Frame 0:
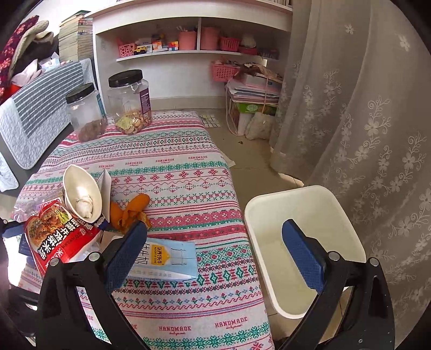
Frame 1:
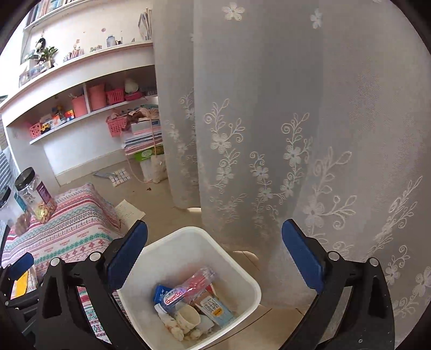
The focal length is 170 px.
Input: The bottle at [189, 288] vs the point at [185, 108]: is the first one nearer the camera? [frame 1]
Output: yes
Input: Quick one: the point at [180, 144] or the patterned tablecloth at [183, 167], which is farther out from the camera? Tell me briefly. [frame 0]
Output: The farther one is the point at [180, 144].
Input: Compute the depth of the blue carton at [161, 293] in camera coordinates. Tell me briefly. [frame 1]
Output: I'd estimate 33.3 centimetres.
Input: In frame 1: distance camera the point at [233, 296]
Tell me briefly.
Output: Roughly 34.3 centimetres.
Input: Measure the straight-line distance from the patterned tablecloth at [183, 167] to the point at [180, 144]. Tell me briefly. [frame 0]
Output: I'd say 7.9 centimetres.
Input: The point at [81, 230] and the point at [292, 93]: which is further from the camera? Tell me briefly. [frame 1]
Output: My answer is the point at [81, 230].
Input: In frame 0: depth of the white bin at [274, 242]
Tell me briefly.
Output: 37.1 centimetres, roughly.
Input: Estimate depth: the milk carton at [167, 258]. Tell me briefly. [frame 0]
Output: 17.3 centimetres from the camera.
